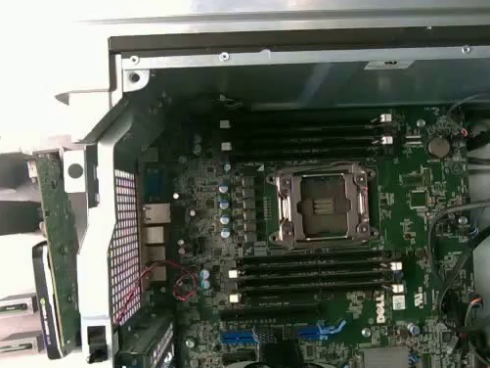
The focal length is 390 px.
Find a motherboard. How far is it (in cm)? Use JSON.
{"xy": [289, 217], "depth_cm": 35.7}
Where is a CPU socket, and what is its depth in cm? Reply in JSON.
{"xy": [323, 198], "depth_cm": 36.3}
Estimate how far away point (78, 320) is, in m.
0.33
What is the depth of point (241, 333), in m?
0.35
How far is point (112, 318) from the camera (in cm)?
21.4
